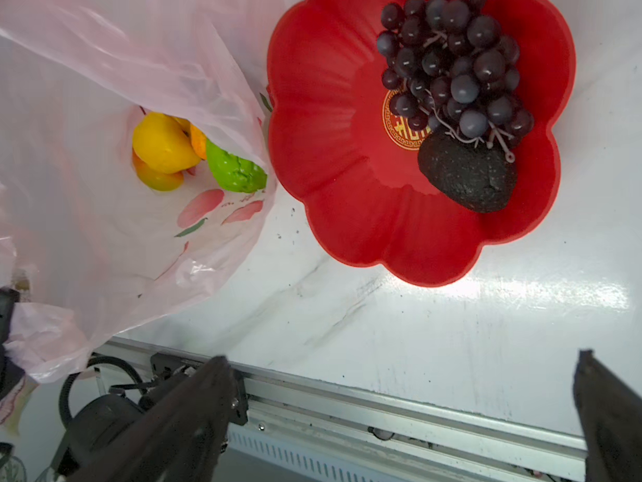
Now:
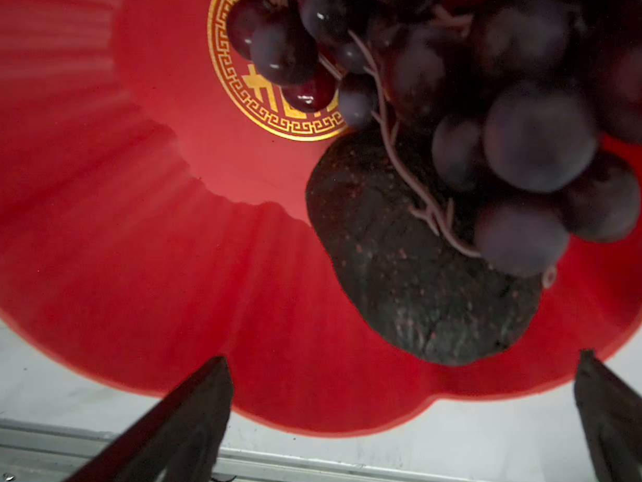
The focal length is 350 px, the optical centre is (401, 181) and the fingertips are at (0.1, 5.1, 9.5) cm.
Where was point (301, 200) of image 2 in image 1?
[417, 171]
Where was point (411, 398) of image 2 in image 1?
[472, 250]
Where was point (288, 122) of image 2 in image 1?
[412, 142]
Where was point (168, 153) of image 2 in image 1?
[366, 167]
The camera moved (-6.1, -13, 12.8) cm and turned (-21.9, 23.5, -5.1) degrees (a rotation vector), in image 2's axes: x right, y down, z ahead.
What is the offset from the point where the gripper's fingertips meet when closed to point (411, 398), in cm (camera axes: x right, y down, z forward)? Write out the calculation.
In image 1: (472, 250)
Lens distortion: small
Without the rotation = (472, 250) rotated by (21.9, -23.5, 5.1) degrees = (324, 112)
Shift in y = 112 − 398 = -286 px
Pixels from centre = 112 − 181 = -69 px
Depth = (focal length × move down − pixels from centre × move ahead) / shift = (350 × (-13) − (-69) × 12.8) / (-286) = (-4550 − (-883.2)) / (-286) = -3666.8 / (-286) = 12.8 cm
Right of the camera ≈ 0.4 cm
Down from the camera ≈ 7.4 cm
From the fingertips = (right, down, depth) − fingertips = (0.4, 7.4, 12.8) − (0.1, 5.1, 9.5) = (0.3, 2.3, 3.3) cm
If I closed now, would that point be between the fingertips? no
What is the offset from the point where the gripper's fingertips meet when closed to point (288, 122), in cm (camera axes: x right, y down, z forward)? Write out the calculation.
In image 1: (412, 142)
Lens distortion: small
Without the rotation = (412, 142) rotated by (21.9, -23.5, 5.1) degrees = (262, -25)
Shift in y = -25 − 122 = -147 px
Pixels from centre = -25 − 181 = -206 px
Depth = (focal length × move down − pixels from centre × move ahead) / shift = (350 × (-13) − (-206) × 12.8) / (-147) = (-4550 − (-2636.8)) / (-147) = -1913.2 / (-147) = 13.0 cm
Right of the camera ≈ -4.2 cm
Down from the camera ≈ -2.0 cm
From the fingertips = (right, down, depth) − fingertips = (-4.2, -2.0, 13.0) − (0.1, 5.1, 9.5) = (-4.3, -7.1, 3.5) cm
If I closed now, would that point be between the fingertips? no
